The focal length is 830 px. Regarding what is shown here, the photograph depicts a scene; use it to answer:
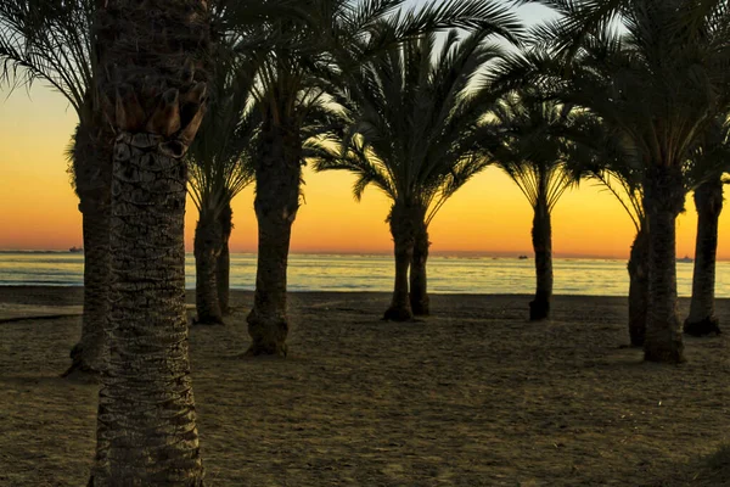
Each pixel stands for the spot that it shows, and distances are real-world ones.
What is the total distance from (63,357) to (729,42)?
10779 millimetres

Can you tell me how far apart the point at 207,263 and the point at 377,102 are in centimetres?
551

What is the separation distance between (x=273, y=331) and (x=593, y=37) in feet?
22.1

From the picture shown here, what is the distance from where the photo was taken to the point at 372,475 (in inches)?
257

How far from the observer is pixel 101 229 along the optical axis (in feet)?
34.2

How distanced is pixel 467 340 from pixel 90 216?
912 cm

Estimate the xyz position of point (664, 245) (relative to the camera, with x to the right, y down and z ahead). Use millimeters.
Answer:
(4745, 29, 13172)

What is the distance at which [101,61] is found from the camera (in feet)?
16.9

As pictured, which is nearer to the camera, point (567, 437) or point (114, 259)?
point (114, 259)

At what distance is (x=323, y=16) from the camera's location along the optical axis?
9195mm

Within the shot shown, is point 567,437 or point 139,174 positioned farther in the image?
point 567,437

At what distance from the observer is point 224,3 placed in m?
8.05

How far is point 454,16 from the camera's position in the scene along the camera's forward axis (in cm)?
1142

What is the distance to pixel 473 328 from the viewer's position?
66.4 feet

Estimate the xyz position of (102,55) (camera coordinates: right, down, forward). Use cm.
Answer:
(-161, -116, 512)

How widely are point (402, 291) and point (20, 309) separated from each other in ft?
37.8

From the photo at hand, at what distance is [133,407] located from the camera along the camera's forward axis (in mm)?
4887

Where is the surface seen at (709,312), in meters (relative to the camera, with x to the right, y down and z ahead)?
(7.64, 1.52, 18.44)

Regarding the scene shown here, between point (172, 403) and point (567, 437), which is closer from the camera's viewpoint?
point (172, 403)

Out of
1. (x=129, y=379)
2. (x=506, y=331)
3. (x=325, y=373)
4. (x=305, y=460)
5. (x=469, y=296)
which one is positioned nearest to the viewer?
(x=129, y=379)

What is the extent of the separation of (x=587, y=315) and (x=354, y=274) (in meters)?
44.3

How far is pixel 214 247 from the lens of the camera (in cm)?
1966

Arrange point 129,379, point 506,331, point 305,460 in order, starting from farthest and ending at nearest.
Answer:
1. point 506,331
2. point 305,460
3. point 129,379
